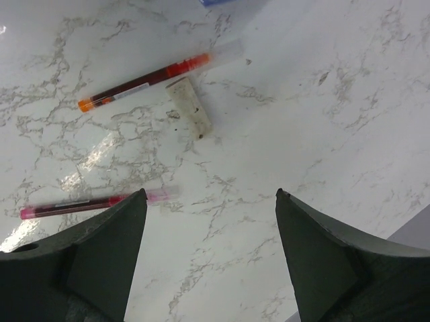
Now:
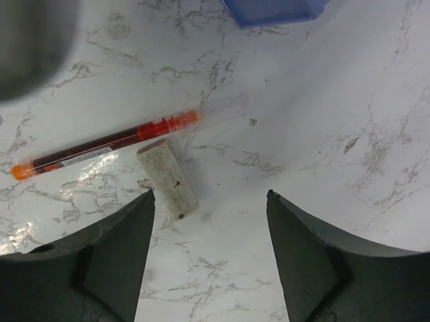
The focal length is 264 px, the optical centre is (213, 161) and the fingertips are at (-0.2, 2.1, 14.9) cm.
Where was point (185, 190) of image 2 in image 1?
[202, 114]
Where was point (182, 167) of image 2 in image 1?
[199, 98]
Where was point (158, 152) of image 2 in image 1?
[182, 85]
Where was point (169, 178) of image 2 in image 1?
[190, 106]
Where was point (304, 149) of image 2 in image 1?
[288, 83]
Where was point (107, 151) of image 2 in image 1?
[146, 87]
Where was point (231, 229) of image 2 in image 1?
[237, 150]
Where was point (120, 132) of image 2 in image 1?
[154, 72]
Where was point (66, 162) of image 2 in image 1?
[117, 95]
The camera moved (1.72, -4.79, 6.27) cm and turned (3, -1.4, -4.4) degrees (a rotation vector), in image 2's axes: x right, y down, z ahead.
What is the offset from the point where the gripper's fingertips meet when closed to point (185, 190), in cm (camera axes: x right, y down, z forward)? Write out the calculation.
Match in image 1: (202, 114)
Lens distortion: small
Corrected for the turn = (202, 114) rotated by (-3, 1.4, 4.4) degrees = (212, 128)
Parallax in y = 128 - 190 = -62 px
Pixels from centre = 128 - 161 = -33 px
Depth = (focal length * move down - pixels from centre * move ahead) / parallax = (264 * (-4.79) - (-33) * 6.27) / (-62) = (-1264.56 - (-206.91)) / (-62) = -1057.65 / (-62) = 17.1 cm
Right of the camera = (x - centre x) * depth / focal length = (185 - 213) * 17.1 / 264 = -1.8 cm
Down from the camera = (y - centre y) * depth / focal length = (190 - 161) * 17.1 / 264 = 1.9 cm
From the fingertips = (right, down, depth) - fingertips = (-1.8, 1.9, 17.1) - (-0.2, 2.1, 14.9) = (-1.6, -0.2, 2.2) cm
Between the fingers? maybe
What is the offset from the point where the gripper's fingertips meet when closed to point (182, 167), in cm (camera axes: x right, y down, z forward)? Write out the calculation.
Match in image 1: (199, 98)
Lens distortion: small
Corrected for the turn = (199, 98) rotated by (-3, 1.4, 4.4) degrees = (210, 112)
Parallax in y = 112 - 167 = -55 px
Pixels from centre = 112 - 161 = -49 px
Depth = (focal length * move down - pixels from centre * move ahead) / parallax = (264 * (-4.79) - (-49) * 6.27) / (-55) = (-1264.56 - (-307.23)) / (-55) = -957.33 / (-55) = 17.4 cm
Right of the camera = (x - centre x) * depth / focal length = (182 - 213) * 17.4 / 264 = -2.0 cm
Down from the camera = (y - centre y) * depth / focal length = (167 - 161) * 17.4 / 264 = 0.4 cm
From the fingertips = (right, down, depth) - fingertips = (-2.0, 0.4, 17.4) - (-0.2, 2.1, 14.9) = (-1.8, -1.7, 2.5) cm
Between the fingers? no
